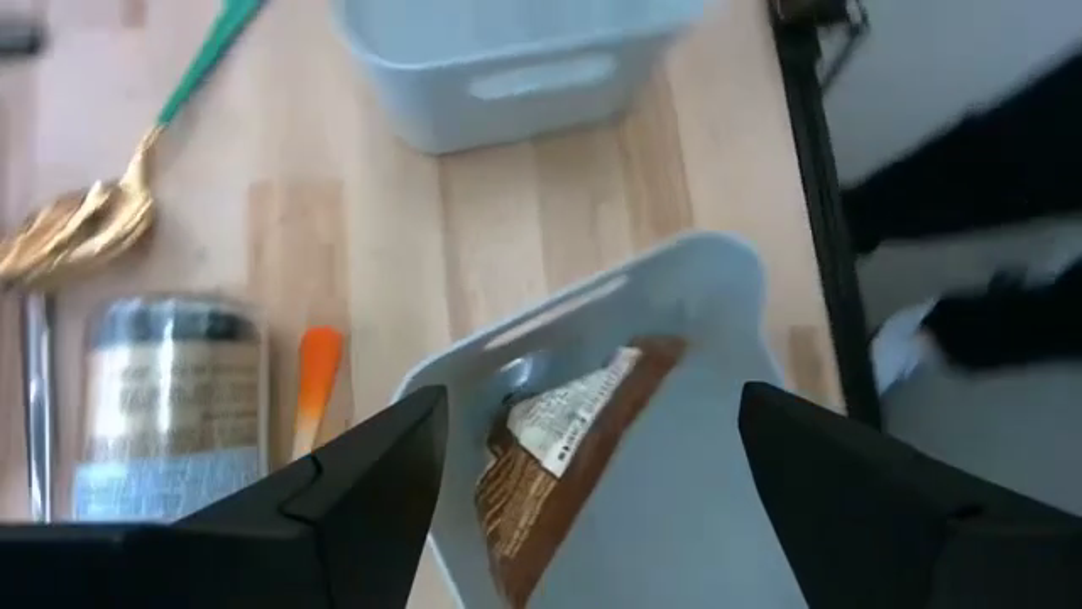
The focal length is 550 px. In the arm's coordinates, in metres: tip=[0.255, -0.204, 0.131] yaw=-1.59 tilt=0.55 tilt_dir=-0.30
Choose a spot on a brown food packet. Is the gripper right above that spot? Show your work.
Brown food packet: at (567, 449)
Going straight down, the gripper lands at: (543, 406)
Gap right in the picture ≈ 0.001 m
Gap up in the picture ≈ -0.011 m
Picture right, in the arm's axes = (cos(yaw), sin(yaw)) = (cos(-1.59), sin(-1.59)) = (-0.019, -1.000)
Picture up, in the arm's axes = (-sin(yaw), cos(yaw)) = (1.000, -0.019)
Move = gap right · picture right + gap up · picture up = 0.001 · (-0.019, -1.000) + (-0.011) · (1.000, -0.019) = (-0.011, -0.001) m
Goal = tip + move = (0.255, -0.204) + (-0.011, -0.001) = (0.244, -0.205) m
Distance to move = √((-0.011)² + (-0.001)²) = 0.011 m
Lined up (within 0.02 m)? 0.011 < 0.02, so yes
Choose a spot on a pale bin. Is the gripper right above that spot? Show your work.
Pale bin: at (727, 288)
Going straight down, the gripper lands at: (543, 406)
Gap right in the picture ≈ 0.071 m
Gap up in the picture ≈ 0.043 m
Picture right, in the arm's axes = (cos(yaw), sin(yaw)) = (cos(-1.59), sin(-1.59)) = (-0.019, -1.000)
Picture up, in the arm's axes = (-sin(yaw), cos(yaw)) = (1.000, -0.019)
Move = gap right · picture right + gap up · picture up = 0.071 · (-0.019, -1.000) + 0.043 · (1.000, -0.019) = (0.042, -0.072) m
Goal = tip + move = (0.255, -0.204) + (0.042, -0.072) = (0.297, -0.276) m
Distance to move = √(0.042² + (-0.072)²) = 0.083 m
Lined up (within 0.02 m)? 0.083 ≥ 0.02, so no
